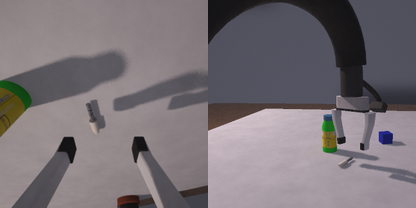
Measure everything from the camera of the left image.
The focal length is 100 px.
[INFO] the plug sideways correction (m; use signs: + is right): -0.02
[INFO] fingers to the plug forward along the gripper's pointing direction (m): 0.04
